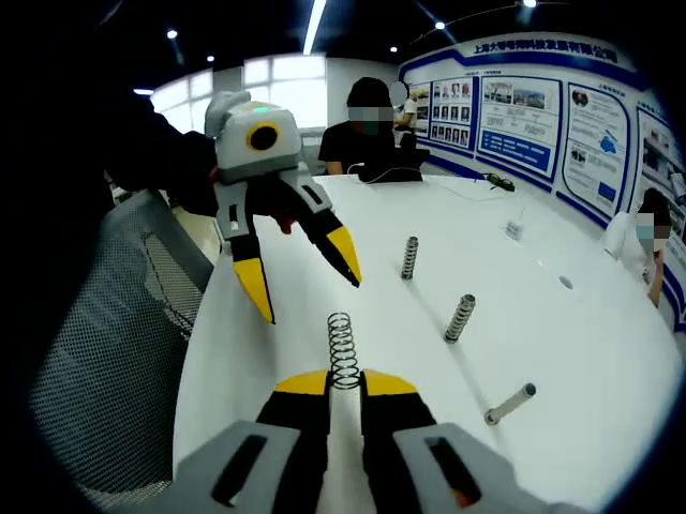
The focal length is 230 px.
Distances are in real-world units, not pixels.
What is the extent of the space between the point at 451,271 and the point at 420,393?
0.19 m

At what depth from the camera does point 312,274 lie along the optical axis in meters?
0.29

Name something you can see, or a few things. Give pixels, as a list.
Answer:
- spring (344,350)

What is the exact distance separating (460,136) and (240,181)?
3.31 m

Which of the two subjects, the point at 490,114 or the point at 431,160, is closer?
the point at 490,114

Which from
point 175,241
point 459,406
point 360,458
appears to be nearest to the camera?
point 360,458

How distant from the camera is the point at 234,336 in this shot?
20.6cm

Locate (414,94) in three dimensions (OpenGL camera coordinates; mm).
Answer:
(1261, 3175, -3195)

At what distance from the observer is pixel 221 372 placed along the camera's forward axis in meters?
0.17

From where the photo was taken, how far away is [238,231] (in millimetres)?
158

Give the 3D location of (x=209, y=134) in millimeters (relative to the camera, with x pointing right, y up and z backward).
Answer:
(-117, 112, -143)

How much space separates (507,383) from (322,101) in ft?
16.24

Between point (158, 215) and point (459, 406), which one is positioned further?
point (158, 215)

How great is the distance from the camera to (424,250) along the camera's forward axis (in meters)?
0.35

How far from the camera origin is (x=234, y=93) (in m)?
0.14

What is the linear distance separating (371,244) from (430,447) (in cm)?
32.7

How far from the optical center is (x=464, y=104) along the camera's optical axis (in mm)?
2154

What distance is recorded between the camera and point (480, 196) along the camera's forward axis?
64.4cm
